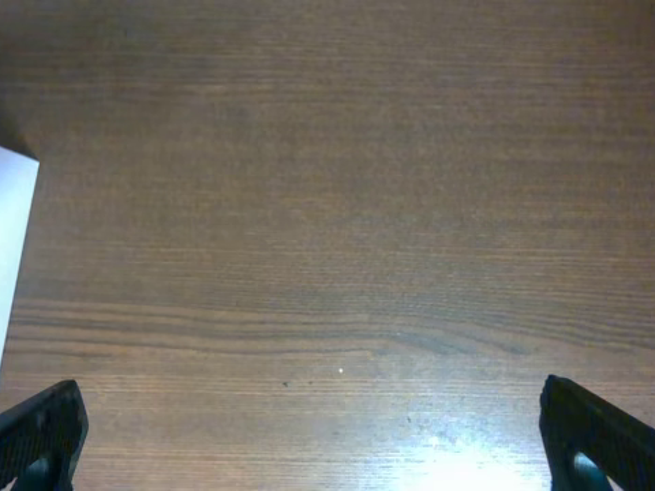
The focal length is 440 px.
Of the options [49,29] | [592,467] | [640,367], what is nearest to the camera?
[592,467]

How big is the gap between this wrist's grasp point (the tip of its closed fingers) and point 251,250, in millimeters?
209

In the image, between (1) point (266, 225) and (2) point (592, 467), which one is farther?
(1) point (266, 225)

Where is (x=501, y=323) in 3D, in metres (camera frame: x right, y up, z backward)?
(0.118, -0.054, -0.310)

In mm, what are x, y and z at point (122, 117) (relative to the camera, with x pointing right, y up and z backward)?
(-140, 87, -292)

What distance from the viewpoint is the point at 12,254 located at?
0.893ft

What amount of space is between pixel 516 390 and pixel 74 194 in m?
0.329

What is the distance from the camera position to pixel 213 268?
11.58 inches

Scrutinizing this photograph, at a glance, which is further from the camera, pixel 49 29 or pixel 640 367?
pixel 640 367

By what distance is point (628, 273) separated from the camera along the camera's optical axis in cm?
31.9

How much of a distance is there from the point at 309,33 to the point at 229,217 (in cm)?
13.9

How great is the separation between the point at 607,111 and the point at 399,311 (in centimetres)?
20.4

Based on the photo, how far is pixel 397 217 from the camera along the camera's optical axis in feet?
1.005

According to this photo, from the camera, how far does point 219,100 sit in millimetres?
299

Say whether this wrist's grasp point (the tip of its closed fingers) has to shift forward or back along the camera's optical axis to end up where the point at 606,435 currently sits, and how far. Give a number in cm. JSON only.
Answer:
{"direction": "back", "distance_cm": 1.7}

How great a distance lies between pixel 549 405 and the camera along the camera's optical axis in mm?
95

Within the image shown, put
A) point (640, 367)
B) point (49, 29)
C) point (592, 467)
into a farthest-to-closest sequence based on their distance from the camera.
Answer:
point (640, 367), point (49, 29), point (592, 467)

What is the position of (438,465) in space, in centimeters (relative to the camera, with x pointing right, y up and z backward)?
(7.5, -14.9, -30.4)

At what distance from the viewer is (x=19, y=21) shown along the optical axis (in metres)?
0.288

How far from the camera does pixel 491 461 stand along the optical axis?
30.7cm

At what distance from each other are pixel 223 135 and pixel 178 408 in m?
0.186

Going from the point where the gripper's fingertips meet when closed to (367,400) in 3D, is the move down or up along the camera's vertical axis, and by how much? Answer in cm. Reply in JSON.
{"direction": "down", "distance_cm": 7.0}

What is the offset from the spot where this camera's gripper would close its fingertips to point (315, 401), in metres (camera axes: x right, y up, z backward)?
(-0.002, -0.070, -0.203)

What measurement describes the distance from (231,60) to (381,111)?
0.358 feet

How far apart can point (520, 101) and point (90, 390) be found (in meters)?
0.354

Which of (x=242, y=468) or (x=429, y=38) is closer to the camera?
(x=242, y=468)

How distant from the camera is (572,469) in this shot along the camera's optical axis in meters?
0.087
